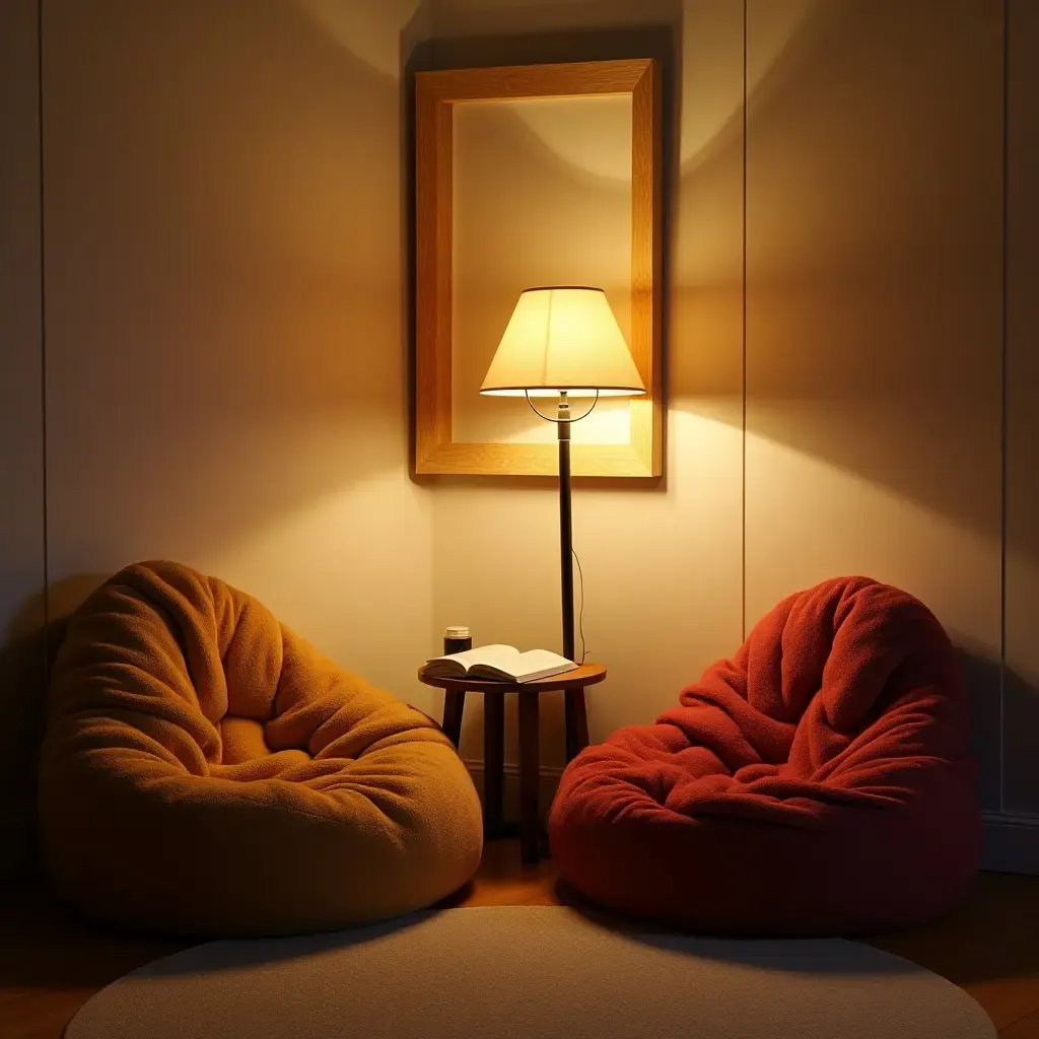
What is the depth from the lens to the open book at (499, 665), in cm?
326.6
